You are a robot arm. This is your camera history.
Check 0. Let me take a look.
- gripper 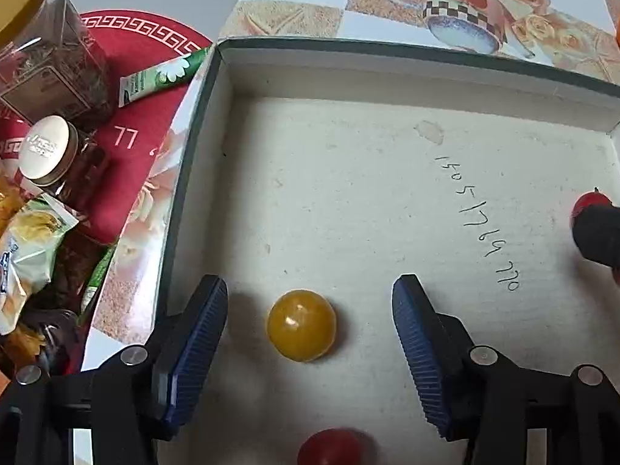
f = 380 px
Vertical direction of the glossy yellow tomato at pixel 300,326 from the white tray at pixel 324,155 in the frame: down
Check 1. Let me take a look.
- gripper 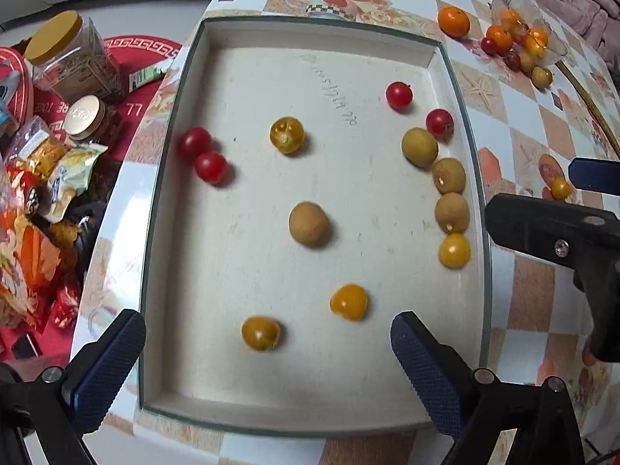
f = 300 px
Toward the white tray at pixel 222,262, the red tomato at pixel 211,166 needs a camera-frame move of 0.7 cm right, 6.1 cm down and 0.2 cm forward.
